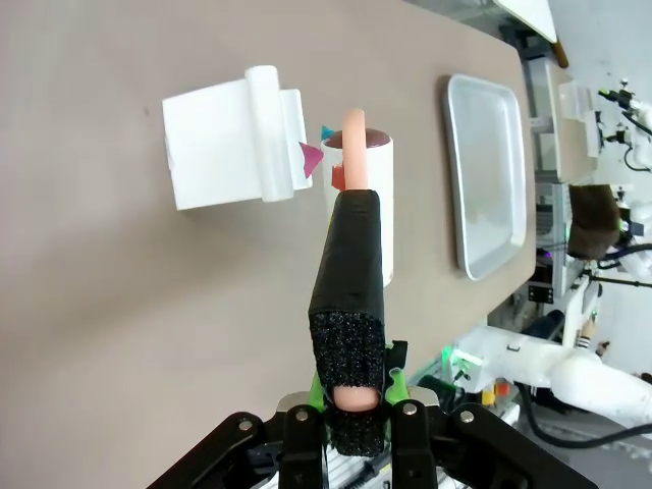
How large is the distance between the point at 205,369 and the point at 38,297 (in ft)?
0.590

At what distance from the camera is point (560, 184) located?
161.8 centimetres

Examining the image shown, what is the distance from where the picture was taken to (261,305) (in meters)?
0.387

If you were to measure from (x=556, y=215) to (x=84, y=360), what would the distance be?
2.025 meters

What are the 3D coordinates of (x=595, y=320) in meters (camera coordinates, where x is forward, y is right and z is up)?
(2.172, 1.972, -0.515)

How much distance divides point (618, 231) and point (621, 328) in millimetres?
3208

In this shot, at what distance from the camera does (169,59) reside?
0.963 ft

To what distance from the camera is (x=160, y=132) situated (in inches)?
11.82

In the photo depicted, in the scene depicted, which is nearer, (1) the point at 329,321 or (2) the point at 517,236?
(1) the point at 329,321

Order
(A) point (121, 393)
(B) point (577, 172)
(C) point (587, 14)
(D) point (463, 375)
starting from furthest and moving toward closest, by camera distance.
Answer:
(C) point (587, 14), (B) point (577, 172), (D) point (463, 375), (A) point (121, 393)

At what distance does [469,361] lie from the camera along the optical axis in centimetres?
87.2

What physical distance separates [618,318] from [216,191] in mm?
3854

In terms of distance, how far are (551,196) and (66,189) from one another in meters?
2.027

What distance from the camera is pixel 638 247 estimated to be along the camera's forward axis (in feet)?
2.061

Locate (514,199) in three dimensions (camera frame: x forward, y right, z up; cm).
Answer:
(76.1, 42.9, 11.5)

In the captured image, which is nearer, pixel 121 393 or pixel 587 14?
pixel 121 393

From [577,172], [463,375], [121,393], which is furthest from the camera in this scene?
[577,172]

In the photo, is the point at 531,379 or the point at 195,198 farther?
the point at 531,379

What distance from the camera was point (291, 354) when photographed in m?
0.419

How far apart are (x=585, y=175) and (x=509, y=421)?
1.738 metres

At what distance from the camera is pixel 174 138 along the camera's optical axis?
11.85 inches

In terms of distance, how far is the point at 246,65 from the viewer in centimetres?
34.4

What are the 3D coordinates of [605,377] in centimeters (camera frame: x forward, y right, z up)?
(59.6, 59.7, -27.2)
